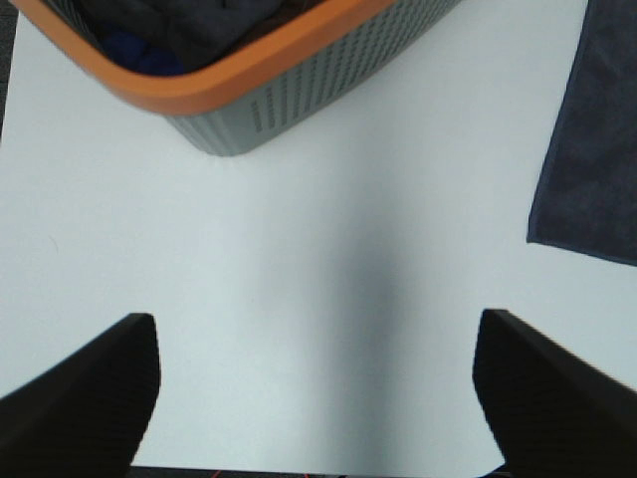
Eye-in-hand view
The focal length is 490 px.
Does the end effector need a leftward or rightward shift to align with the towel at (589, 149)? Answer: From what I can see, right.
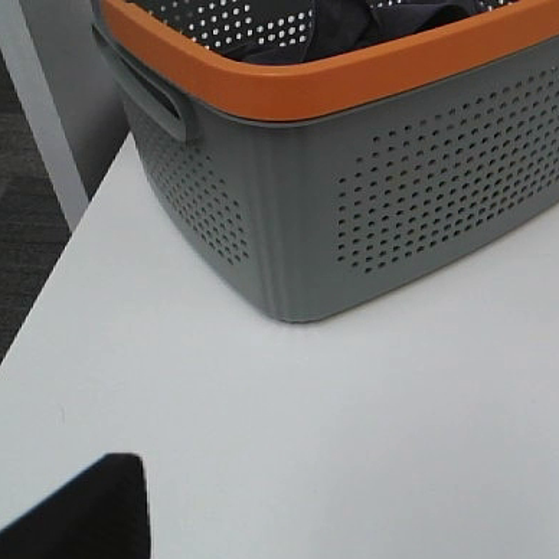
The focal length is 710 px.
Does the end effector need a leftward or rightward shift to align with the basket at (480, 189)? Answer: From what I can see, right.
